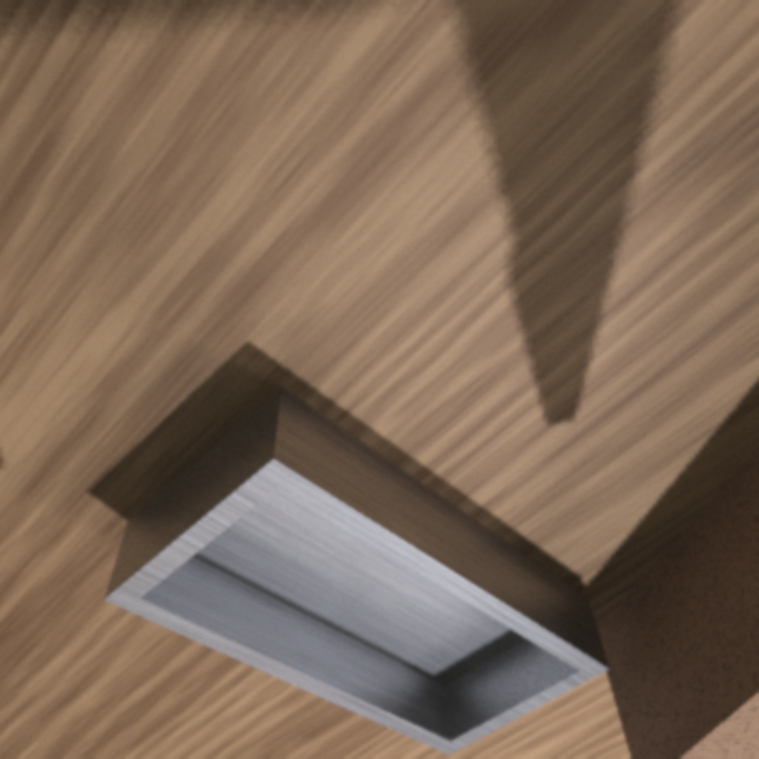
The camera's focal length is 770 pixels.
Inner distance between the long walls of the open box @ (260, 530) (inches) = 1.4
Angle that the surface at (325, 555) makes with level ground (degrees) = 0
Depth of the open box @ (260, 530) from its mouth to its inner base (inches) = 0.5
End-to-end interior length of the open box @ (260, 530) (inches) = 3.2
